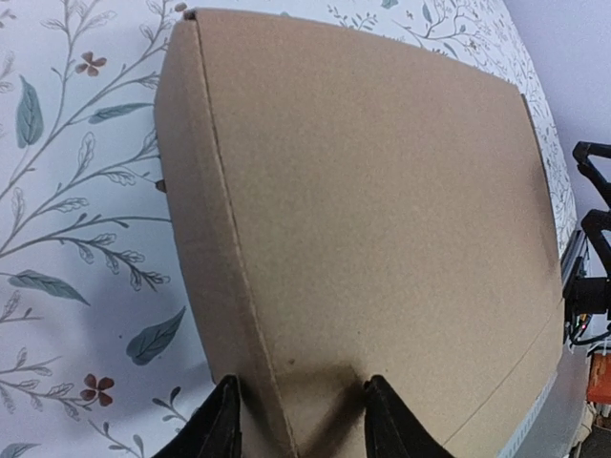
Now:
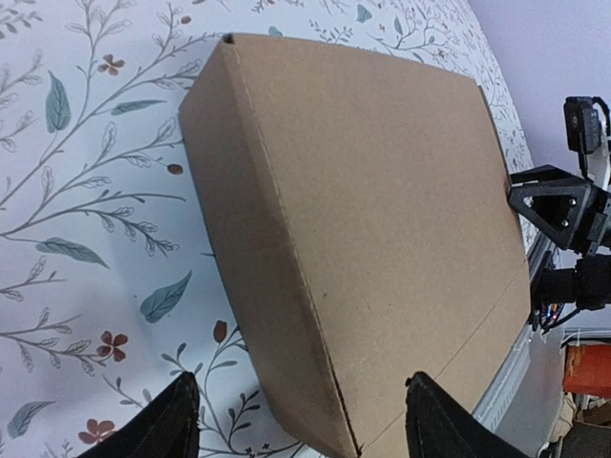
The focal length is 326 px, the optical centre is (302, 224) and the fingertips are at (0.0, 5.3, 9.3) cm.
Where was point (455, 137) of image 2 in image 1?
[492, 150]
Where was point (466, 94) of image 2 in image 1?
[507, 101]
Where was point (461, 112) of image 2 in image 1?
[500, 120]
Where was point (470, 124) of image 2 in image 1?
[510, 135]
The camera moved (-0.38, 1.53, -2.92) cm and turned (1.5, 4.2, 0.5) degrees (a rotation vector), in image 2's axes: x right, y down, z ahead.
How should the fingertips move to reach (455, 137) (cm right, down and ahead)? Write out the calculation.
Match in image 1: (492, 150)
Lens distortion: too large to triangulate
Estimated depth: about 20.2 cm
Right of the camera: about 10.6 cm
Down from the camera: about -5.9 cm
Offset = (right, down, depth) - fingertips = (10.6, -5.9, 20.2) - (0.0, 5.3, 9.3) = (10.6, -11.2, 10.9) cm
Between the fingers? no
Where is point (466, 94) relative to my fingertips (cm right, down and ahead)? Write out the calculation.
Match in image 1: (507, 101)
Lens distortion: too large to triangulate
Estimated depth: about 23.4 cm
Right of the camera: about 13.7 cm
Down from the camera: about -10.8 cm
Offset = (right, down, depth) - fingertips = (13.7, -10.8, 23.4) - (0.0, 5.3, 9.3) = (13.7, -16.1, 14.1) cm
Between the fingers? no
